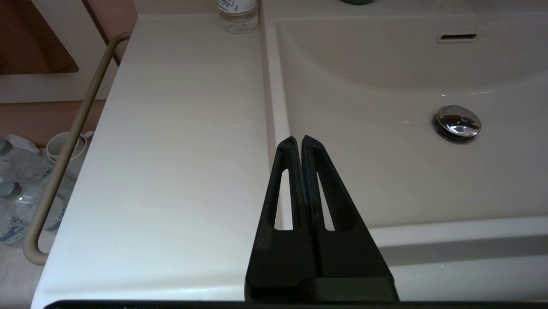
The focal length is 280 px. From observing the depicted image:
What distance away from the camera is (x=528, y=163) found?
0.428 meters

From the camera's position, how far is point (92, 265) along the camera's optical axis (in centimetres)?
24.9

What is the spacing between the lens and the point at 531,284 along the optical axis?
267 millimetres

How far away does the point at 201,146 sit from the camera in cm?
33.4

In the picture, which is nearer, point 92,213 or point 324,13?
point 92,213

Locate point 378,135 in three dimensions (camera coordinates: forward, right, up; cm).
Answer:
(44.4, 16.8, 3.5)

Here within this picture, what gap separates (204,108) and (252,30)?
20.1 cm

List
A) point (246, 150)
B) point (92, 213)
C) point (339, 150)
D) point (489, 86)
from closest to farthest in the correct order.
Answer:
point (92, 213) → point (246, 150) → point (339, 150) → point (489, 86)

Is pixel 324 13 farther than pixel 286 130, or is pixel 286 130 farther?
pixel 324 13

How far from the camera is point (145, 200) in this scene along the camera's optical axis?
0.289 m

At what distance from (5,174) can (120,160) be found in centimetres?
43.0

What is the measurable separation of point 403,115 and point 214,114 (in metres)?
0.324

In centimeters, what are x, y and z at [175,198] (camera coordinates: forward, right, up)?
(29.2, -10.5, -4.4)

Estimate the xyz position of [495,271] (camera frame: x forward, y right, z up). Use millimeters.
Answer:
(271, 220, -114)

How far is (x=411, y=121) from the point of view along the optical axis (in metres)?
0.470

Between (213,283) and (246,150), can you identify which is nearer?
(213,283)

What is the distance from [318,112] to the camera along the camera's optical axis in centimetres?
42.8

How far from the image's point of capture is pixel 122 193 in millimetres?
292

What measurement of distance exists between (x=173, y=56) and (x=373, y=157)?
0.347 metres

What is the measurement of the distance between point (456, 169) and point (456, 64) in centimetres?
19.8

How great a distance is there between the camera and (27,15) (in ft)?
1.494

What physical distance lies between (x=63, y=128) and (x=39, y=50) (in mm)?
275

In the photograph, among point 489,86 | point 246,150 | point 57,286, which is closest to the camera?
point 57,286
